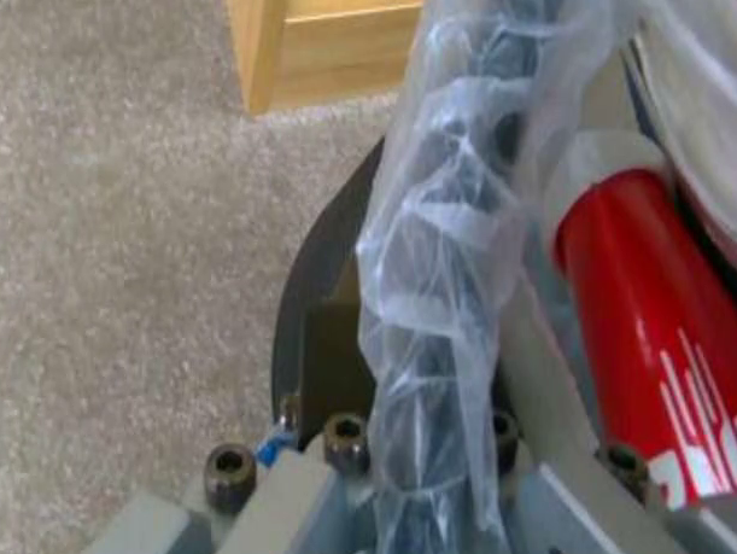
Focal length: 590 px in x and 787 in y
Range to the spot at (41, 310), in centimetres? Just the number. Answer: 37.3
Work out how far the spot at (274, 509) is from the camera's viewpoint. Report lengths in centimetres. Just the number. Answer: 8.5
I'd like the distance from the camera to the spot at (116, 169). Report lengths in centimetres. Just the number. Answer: 40.6
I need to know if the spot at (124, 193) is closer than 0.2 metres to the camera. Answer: No.
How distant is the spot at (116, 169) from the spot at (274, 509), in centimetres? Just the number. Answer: 37.0
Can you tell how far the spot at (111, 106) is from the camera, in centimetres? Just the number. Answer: 41.4
